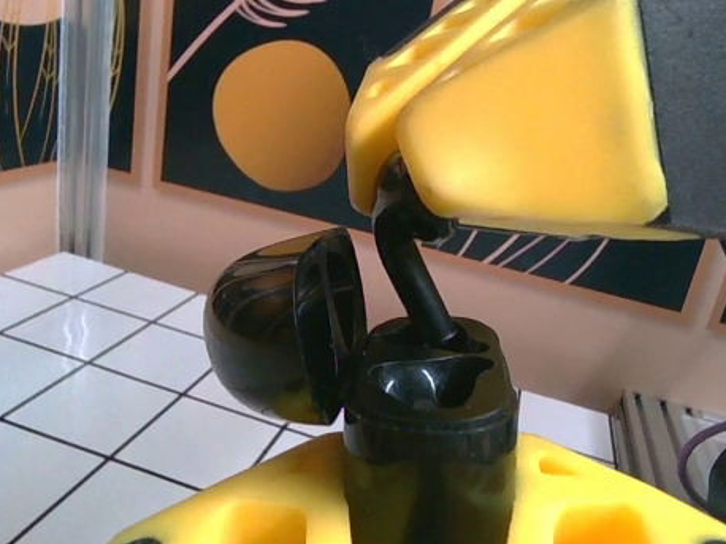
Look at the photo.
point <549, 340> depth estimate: 740 millimetres
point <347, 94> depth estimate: 724 millimetres
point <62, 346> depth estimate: 630 millimetres
